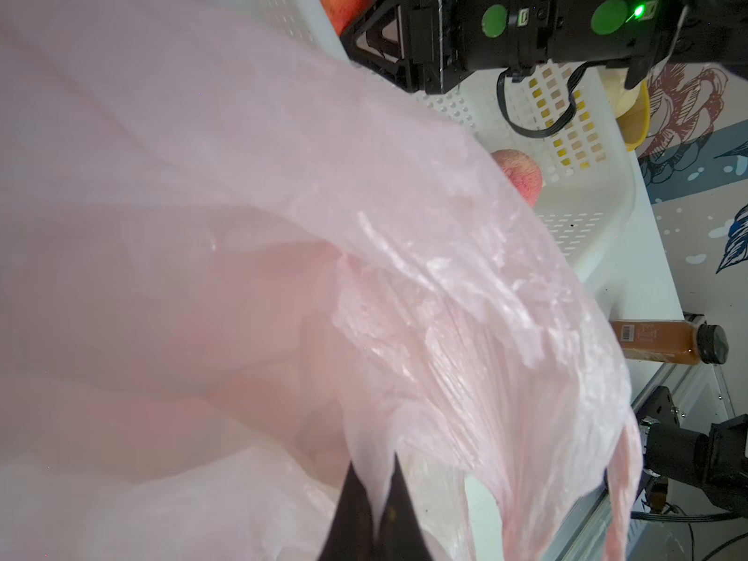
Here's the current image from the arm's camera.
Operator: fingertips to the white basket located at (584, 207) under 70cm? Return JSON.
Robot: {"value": true}
